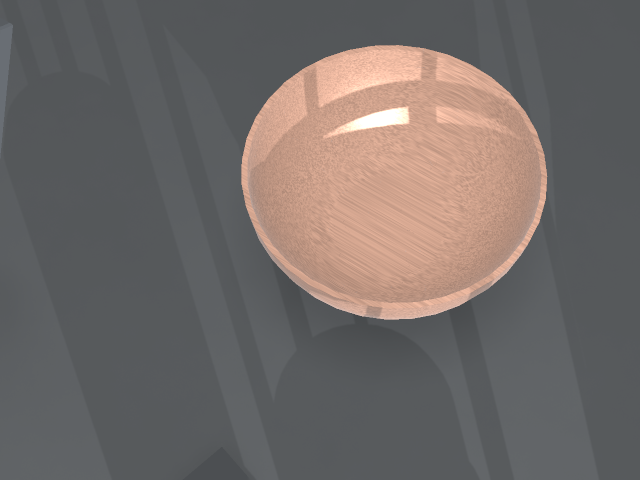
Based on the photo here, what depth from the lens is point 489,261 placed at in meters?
0.59

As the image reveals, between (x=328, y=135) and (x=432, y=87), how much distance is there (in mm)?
65

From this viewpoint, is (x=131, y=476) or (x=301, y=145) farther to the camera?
(x=301, y=145)

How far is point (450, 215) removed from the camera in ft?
2.05

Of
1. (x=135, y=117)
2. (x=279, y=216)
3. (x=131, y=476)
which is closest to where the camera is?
(x=131, y=476)

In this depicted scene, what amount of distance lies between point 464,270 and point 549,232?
6.2cm

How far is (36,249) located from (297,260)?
0.500 feet

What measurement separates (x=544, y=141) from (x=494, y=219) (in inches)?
3.01

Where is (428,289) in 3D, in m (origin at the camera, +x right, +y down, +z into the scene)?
(0.059, 0.027, 0.598)

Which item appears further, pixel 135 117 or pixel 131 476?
pixel 135 117

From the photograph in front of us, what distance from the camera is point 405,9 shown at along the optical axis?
699 millimetres

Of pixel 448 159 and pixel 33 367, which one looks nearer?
pixel 33 367

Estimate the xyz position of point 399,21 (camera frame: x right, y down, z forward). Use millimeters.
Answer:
(51, -139, 695)

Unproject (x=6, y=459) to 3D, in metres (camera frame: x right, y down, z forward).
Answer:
(-0.163, 0.114, 0.567)

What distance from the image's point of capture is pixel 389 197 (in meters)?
0.63

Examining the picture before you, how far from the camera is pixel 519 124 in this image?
0.59 metres

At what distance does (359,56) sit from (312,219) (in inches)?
3.75

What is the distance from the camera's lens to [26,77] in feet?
2.22

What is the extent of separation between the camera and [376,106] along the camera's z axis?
0.63m

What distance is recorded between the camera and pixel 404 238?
62.0 centimetres

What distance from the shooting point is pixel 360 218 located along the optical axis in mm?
626

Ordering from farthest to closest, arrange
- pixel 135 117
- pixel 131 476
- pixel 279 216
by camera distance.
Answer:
1. pixel 135 117
2. pixel 279 216
3. pixel 131 476

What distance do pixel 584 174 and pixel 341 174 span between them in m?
0.14
